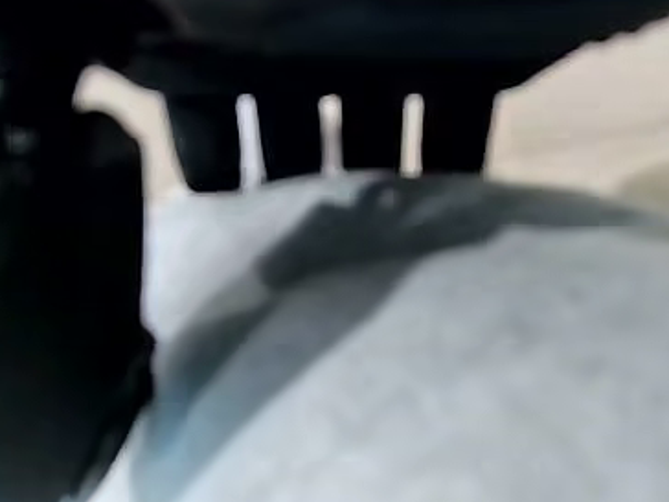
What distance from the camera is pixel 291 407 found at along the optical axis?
0.247ft

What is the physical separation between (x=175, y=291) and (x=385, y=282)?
0.132 ft

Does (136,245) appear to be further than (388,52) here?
Yes

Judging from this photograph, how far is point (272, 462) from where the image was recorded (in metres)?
0.075

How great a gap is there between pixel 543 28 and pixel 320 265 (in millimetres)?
51

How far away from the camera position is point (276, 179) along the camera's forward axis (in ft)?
0.382

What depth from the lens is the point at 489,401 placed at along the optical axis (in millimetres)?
67

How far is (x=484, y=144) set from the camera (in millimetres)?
110

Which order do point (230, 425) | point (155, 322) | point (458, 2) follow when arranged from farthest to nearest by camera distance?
point (155, 322)
point (230, 425)
point (458, 2)

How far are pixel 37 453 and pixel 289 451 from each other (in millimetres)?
40

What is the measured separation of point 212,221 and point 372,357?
4.9 cm

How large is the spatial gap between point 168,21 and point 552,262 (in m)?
0.061

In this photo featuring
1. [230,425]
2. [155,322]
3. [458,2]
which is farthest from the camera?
[155,322]

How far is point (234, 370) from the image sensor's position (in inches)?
3.16

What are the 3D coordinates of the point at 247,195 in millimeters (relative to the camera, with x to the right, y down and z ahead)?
(-18, -11, 113)

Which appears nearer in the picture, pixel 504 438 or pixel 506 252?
pixel 504 438

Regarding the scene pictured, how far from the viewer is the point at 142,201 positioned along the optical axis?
8.7 cm

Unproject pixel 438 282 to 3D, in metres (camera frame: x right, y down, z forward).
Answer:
(0.016, 0.005, 0.084)

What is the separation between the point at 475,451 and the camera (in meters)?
0.063

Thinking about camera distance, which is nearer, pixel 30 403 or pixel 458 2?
pixel 458 2

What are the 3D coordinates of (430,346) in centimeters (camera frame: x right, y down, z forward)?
(1.3, 1.3, 7.6)

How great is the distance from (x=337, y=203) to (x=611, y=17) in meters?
0.057

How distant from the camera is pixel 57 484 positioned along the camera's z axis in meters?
0.088
